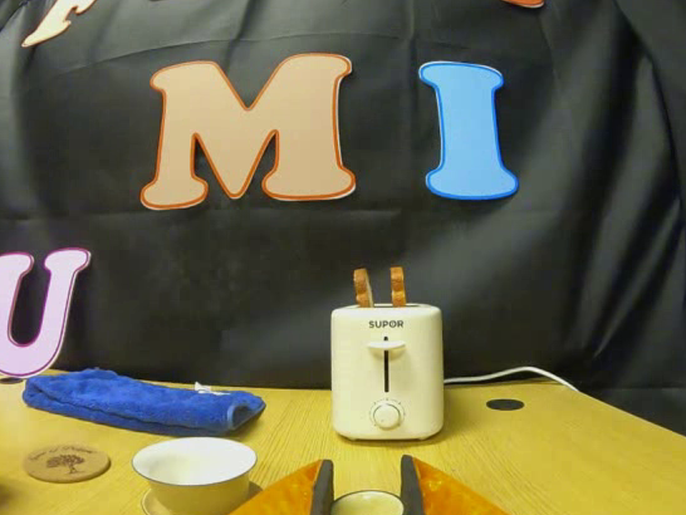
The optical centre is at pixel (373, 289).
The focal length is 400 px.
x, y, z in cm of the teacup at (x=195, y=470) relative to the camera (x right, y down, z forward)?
(-13.3, 15.3, 25.5)
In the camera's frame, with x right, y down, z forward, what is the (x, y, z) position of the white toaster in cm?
(1.3, 5.3, 42.1)
